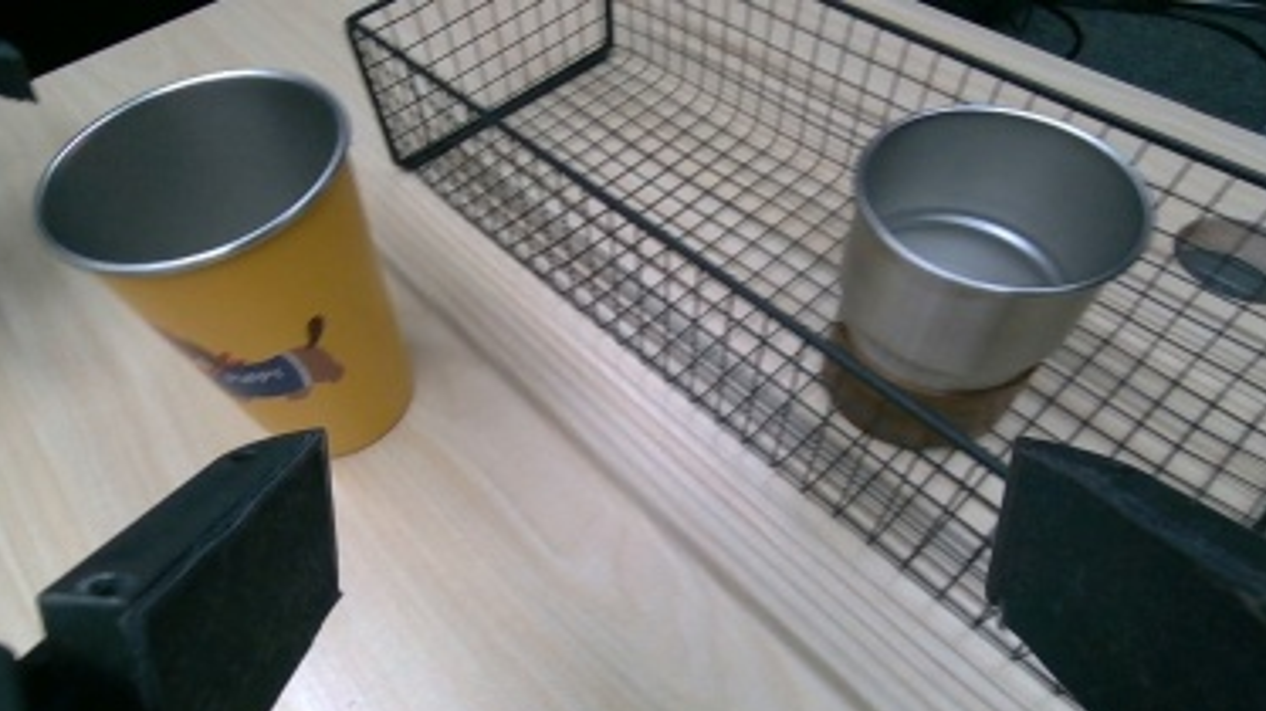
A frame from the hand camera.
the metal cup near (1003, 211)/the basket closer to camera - The metal cup.
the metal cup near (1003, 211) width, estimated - 75 mm.
